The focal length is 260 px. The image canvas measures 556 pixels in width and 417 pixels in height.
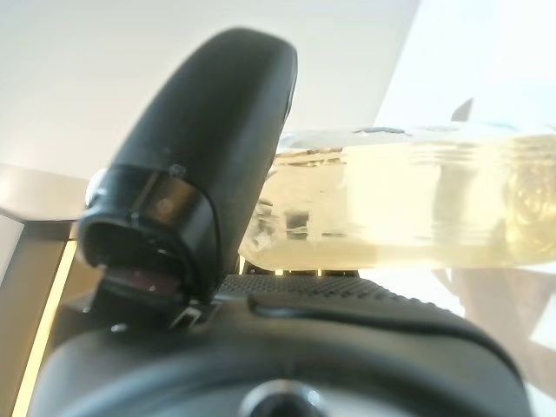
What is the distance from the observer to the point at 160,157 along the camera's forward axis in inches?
2.20

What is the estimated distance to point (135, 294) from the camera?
0.186 feet

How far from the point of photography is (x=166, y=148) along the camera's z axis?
5.7 cm

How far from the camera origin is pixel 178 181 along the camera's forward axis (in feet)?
0.181

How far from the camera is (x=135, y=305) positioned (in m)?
0.056

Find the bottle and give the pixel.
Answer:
(417, 204)

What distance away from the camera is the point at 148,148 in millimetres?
57

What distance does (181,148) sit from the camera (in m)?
0.057
